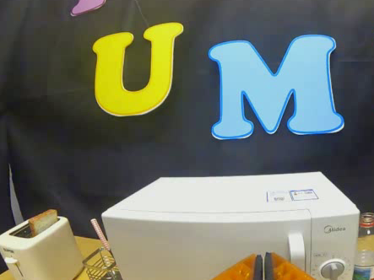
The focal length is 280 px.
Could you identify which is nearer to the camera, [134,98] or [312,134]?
[312,134]

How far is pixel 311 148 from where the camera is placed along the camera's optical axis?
0.651 m

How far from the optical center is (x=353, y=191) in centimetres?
61.6

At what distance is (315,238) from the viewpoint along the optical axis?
32.7cm

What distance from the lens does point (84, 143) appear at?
860 millimetres

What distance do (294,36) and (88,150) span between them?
2.374ft

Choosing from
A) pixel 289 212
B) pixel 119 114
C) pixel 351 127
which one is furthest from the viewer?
pixel 119 114

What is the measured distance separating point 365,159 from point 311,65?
1.056 ft

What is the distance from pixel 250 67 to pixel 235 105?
0.406 ft

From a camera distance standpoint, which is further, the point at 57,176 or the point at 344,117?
the point at 57,176

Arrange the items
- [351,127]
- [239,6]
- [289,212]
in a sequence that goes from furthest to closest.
[239,6] > [351,127] > [289,212]

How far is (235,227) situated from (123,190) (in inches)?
21.28

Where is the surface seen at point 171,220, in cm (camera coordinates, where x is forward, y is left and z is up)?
(38.3, 2.8, -13.0)

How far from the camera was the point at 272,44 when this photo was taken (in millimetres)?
679

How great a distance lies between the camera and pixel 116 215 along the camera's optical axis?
41.5 cm

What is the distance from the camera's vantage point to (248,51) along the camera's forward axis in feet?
2.295

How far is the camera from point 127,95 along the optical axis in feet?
2.688

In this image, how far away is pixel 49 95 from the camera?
0.906 metres

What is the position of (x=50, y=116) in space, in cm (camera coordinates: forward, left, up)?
(90.1, 49.8, 9.3)

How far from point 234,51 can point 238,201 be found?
0.484 metres

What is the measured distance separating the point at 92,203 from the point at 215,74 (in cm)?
59.8

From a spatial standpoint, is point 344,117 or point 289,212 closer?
point 289,212

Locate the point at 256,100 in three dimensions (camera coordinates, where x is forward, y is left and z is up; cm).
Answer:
(69.4, -17.5, 11.8)
